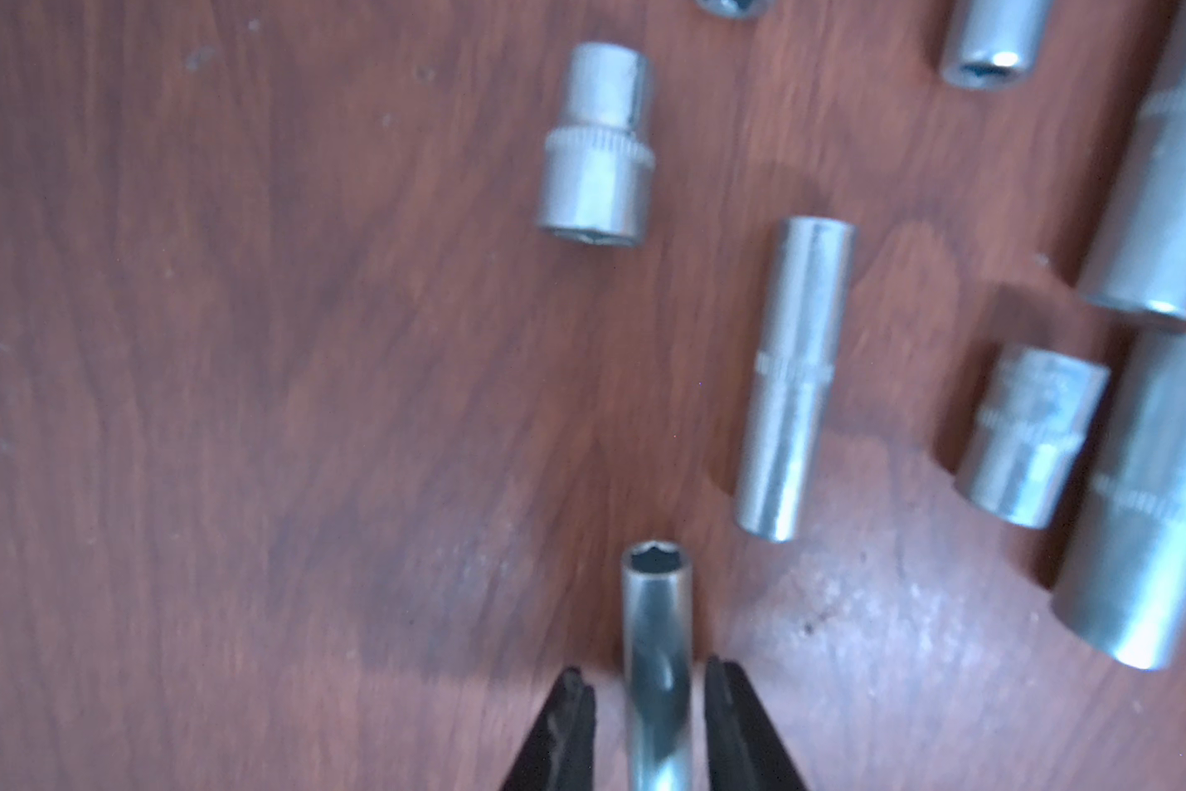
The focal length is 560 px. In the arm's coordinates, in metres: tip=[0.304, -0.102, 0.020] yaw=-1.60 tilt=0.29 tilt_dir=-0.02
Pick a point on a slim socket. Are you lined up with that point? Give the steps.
Slim socket: pixel (649, 603)
Spot straight below the gripper: (659, 671)
Offset right in the image ≈ -0.002 m
Offset up in the image ≈ 0.013 m
Image right, in the arm's axes = (cos(yaw), sin(yaw)) = (cos(-1.60), sin(-1.60)) = (-0.029, -1.000)
Image up, in the arm's axes = (-sin(yaw), cos(yaw)) = (1.000, -0.029)
Move = offset right × image right + offset up × image up = -0.002 × (-0.029, -1.000) + 0.013 × (1.000, -0.029) = (0.013, 0.002) m
Goal = tip + move = (0.304, -0.102) + (0.013, 0.002) = (0.317, -0.100) m
Distance to move = √(0.013² + 0.002²) = 0.013 m
Lined up (within 0.02 m)? 0.013 < 0.02, so yes
